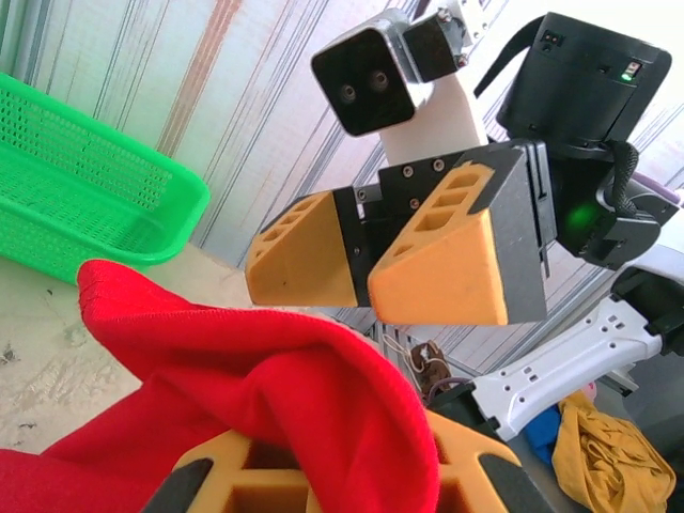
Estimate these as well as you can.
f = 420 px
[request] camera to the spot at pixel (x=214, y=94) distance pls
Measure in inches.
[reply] ~25.2 inches
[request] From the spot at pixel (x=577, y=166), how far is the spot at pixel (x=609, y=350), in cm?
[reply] ~28.4 centimetres
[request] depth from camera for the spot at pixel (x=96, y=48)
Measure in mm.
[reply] ~615 millimetres
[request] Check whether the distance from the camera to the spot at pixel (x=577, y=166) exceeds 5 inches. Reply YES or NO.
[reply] YES
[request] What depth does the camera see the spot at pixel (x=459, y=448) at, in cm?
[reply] ~6.5 centimetres
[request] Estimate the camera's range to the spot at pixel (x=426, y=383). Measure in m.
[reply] ~0.697 metres
